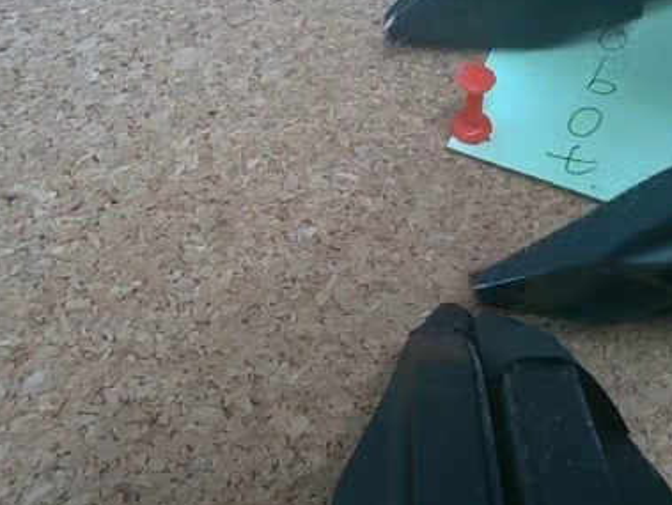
Question: What's the z-distance of point column 504, row 325 from the camera?
Answer: 9.5 cm.

Question: distance camera point column 559, row 330
Answer: 10.7 cm.

Question: point column 25, row 266 further from lens than point column 2, row 57
Answer: No.

Question: How distant is point column 504, row 325 from point column 437, row 488?
Answer: 4.0 cm.

Question: Along the viewing direction, how far away is point column 437, row 488?
Answer: 5.9 cm.

